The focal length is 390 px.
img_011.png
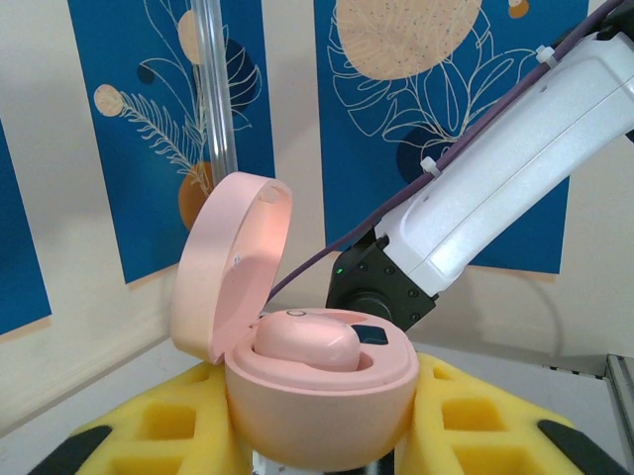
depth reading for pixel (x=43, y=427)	52.6 centimetres.
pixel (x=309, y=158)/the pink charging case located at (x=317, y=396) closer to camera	The pink charging case located at (x=317, y=396).
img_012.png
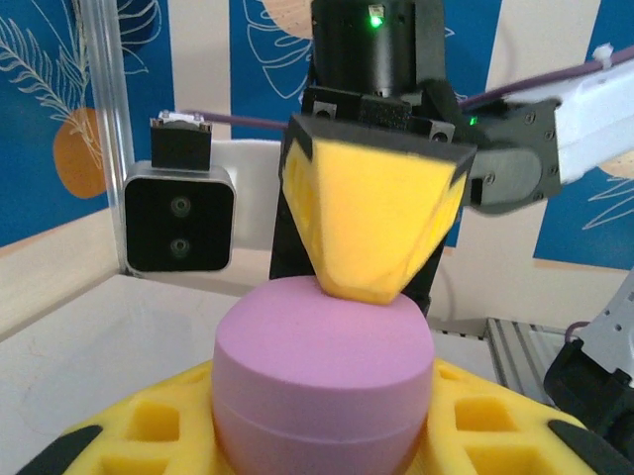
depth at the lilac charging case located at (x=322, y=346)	6.0 centimetres.
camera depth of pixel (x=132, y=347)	57.0 centimetres.
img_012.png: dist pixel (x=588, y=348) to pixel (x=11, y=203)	75.9 centimetres.
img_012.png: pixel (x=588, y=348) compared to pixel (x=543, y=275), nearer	Pixel (x=588, y=348).
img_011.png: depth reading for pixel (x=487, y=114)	25.6 centimetres.
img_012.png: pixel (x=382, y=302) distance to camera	8.0 centimetres.
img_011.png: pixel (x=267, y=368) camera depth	6.7 centimetres.
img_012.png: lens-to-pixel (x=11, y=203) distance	57.8 centimetres.
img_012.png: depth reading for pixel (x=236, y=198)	17.2 centimetres.
